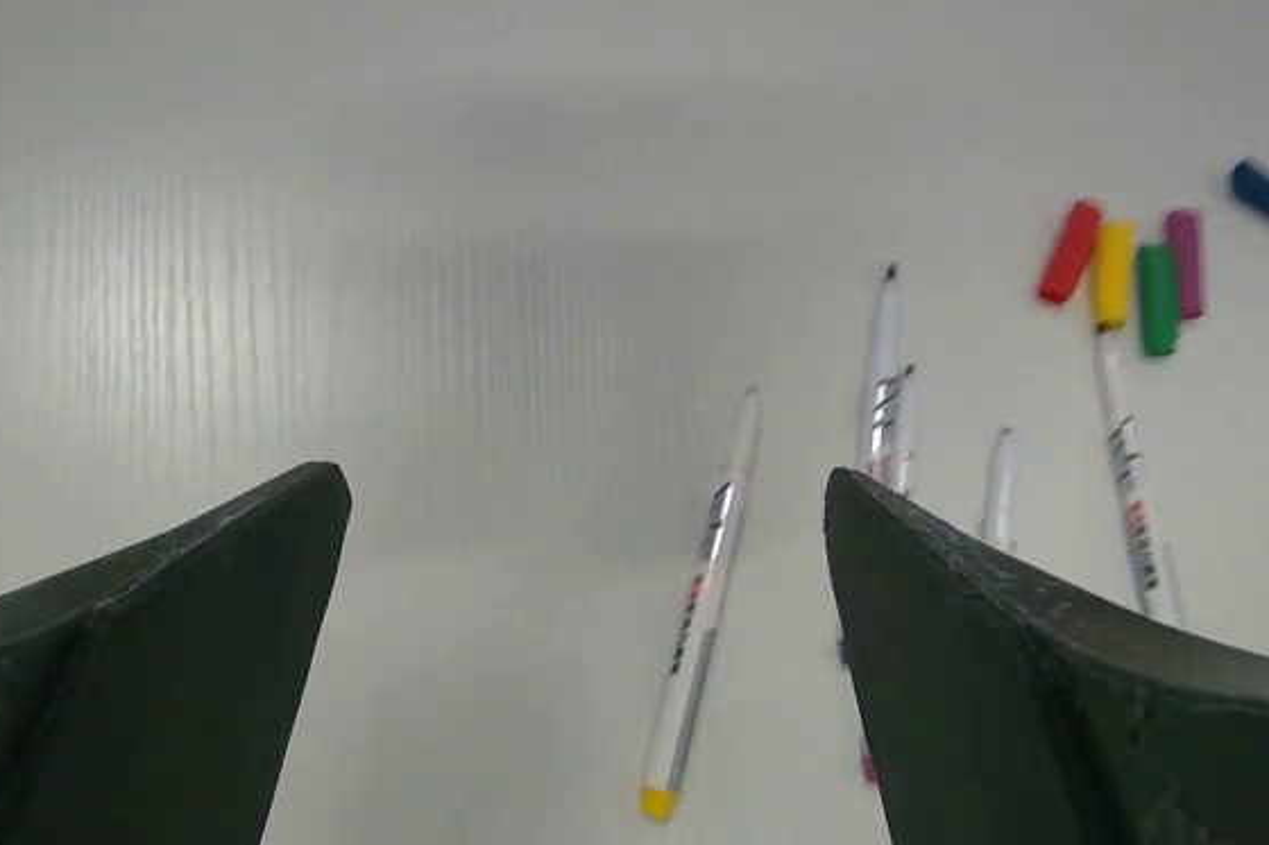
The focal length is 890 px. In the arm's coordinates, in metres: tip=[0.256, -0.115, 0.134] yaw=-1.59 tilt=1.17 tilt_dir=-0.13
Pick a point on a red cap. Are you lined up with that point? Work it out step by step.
Red cap: pixel (1079, 232)
Going straight down, the gripper lands at: (523, 555)
Offset right in the picture ≈ 0.201 m
Offset up in the picture ≈ 0.122 m
Picture right, in the arm's axes = (cos(yaw), sin(yaw)) = (cos(-1.59), sin(-1.59)) = (-0.019, -1.000)
Picture up, in the arm's axes = (-sin(yaw), cos(yaw)) = (1.000, -0.019)
Move = offset right * picture right + offset up * picture up = 0.201 * (-0.019, -1.000) + 0.122 * (1.000, -0.019) = (0.118, -0.203) m
New position = tip + move = (0.256, -0.115) + (0.118, -0.203) = (0.374, -0.318) m
Length of the move = sqrt(0.118^2 + (-0.203)^2) = 0.235 m
Lined up (within 0.02 m)? 0.235 >= 0.02, so no
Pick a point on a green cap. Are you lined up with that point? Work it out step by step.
Green cap: pixel (1159, 300)
Going straight down, the gripper lands at: (523, 555)
Offset right in the picture ≈ 0.232 m
Offset up in the picture ≈ 0.098 m
Picture right, in the arm's axes = (cos(yaw), sin(yaw)) = (cos(-1.59), sin(-1.59)) = (-0.019, -1.000)
Picture up, in the arm's axes = (-sin(yaw), cos(yaw)) = (1.000, -0.019)
Move = offset right * picture right + offset up * picture up = 0.232 * (-0.019, -1.000) + 0.098 * (1.000, -0.019) = (0.094, -0.234) m
New position = tip + move = (0.256, -0.115) + (0.094, -0.234) = (0.350, -0.349) m
Length of the move = sqrt(0.094^2 + (-0.234)^2) = 0.252 m
Lined up (within 0.02 m)? 0.252 >= 0.02, so no
